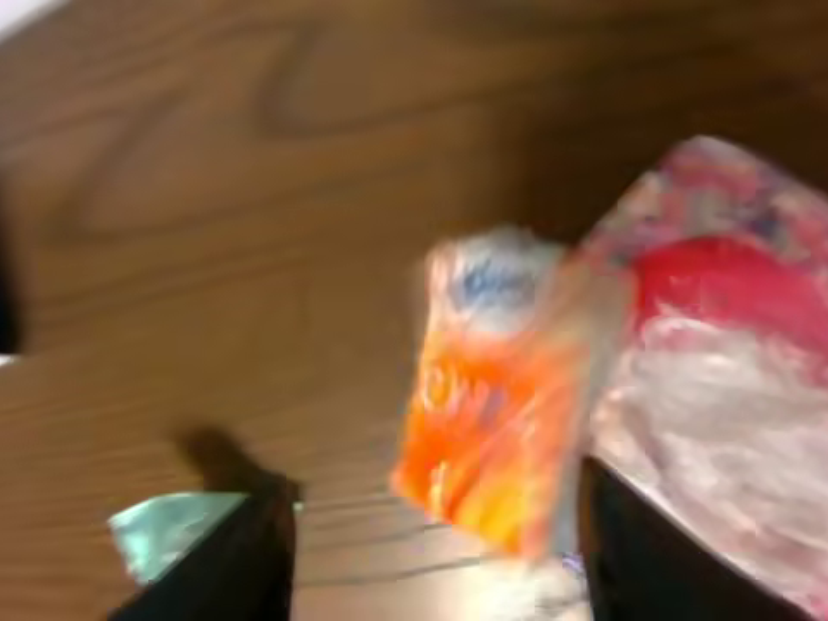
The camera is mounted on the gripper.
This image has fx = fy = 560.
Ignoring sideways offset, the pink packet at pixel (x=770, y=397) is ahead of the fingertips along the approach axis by 4 cm.
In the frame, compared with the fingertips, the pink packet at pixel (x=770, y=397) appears higher.
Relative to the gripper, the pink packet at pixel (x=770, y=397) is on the right.
